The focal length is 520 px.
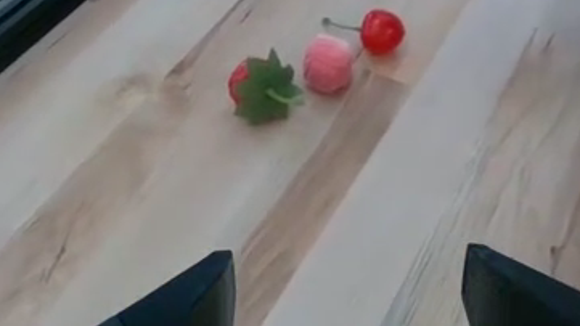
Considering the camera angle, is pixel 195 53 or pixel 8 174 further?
pixel 195 53

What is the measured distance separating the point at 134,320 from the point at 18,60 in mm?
309

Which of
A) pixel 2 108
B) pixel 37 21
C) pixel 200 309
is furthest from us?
pixel 37 21

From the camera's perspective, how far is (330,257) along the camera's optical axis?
237mm

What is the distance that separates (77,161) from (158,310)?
226 mm

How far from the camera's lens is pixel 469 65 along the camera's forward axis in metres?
0.30

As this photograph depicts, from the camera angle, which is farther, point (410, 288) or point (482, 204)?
point (482, 204)

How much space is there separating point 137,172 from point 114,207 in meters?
0.02

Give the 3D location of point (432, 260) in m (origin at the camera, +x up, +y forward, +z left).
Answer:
(-0.044, 0.232, -0.064)

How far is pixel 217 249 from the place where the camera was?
24.4cm

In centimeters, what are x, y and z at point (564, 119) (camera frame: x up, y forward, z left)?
(2.3, 27.0, -14.4)

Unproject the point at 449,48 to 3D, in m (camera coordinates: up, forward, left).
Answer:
(0.067, 0.306, -0.093)

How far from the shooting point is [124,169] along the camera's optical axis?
0.902 feet

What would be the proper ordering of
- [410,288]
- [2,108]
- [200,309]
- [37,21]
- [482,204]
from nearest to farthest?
[200,309], [410,288], [482,204], [2,108], [37,21]

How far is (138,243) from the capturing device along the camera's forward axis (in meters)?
0.25

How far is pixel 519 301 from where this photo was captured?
0.08 m

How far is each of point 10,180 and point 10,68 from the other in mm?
88

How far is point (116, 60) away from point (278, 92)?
11.6 centimetres

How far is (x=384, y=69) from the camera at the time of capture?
0.986 feet

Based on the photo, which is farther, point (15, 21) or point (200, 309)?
point (15, 21)

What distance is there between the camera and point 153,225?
254 millimetres

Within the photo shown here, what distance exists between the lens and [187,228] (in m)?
0.25

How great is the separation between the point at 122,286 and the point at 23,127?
0.12 meters
